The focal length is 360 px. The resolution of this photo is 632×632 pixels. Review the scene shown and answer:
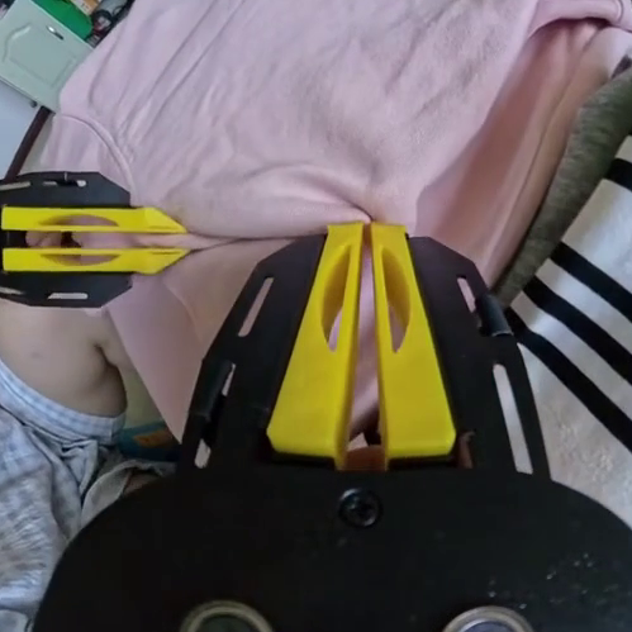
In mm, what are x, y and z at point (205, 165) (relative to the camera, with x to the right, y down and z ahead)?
(-80, -102, 233)

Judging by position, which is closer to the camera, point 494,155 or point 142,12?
point 494,155

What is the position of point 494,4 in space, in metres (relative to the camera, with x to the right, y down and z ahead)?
(0.101, -0.178, 0.138)

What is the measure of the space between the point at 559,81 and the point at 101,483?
735 mm

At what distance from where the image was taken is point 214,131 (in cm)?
23.5

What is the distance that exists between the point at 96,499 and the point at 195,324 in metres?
0.449

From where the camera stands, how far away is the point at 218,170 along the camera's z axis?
0.226 m

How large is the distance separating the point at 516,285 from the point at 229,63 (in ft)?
0.875

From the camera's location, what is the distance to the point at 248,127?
221mm

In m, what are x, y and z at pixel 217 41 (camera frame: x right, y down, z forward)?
(-0.098, -0.235, 0.253)

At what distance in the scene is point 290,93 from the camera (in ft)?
0.684

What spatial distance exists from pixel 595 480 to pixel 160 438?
78.2 centimetres

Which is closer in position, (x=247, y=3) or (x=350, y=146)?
(x=350, y=146)

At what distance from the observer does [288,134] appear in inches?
8.10

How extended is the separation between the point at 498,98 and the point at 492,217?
92 mm

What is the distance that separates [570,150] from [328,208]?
0.419 ft

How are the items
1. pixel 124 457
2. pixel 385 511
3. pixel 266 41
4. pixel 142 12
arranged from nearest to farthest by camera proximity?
pixel 385 511, pixel 266 41, pixel 142 12, pixel 124 457

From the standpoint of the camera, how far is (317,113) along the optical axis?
19.7cm

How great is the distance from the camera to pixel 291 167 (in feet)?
0.651

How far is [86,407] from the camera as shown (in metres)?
0.493

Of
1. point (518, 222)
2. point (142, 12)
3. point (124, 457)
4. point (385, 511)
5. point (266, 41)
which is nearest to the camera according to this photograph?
point (385, 511)

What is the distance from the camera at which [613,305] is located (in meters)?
0.110
